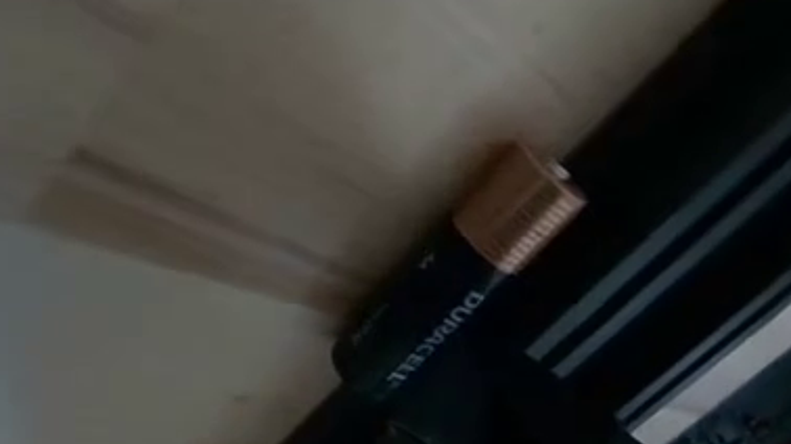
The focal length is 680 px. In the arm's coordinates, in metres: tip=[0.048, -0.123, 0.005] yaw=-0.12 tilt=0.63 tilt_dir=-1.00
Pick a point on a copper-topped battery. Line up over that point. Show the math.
Copper-topped battery: pixel (461, 296)
Where the gripper would land: (428, 283)
Offset right in the picture: about 0.001 m
Offset up in the picture: about 0.008 m
Picture right, in the arm's axes = (cos(yaw), sin(yaw)) = (cos(-0.12), sin(-0.12)) = (0.993, -0.120)
Picture up, in the arm's axes = (-sin(yaw), cos(yaw)) = (0.120, 0.993)
Move = offset right * picture right + offset up * picture up = 0.001 * (0.993, -0.120) + 0.008 * (0.120, 0.993) = (0.002, 0.008) m
Goal = tip + move = (0.048, -0.123) + (0.002, 0.008) = (0.050, -0.115) m
Length of the move = sqrt(0.002^2 + 0.008^2) = 0.008 m
Lined up already (within 0.02 m)? 0.008 < 0.02, so yes
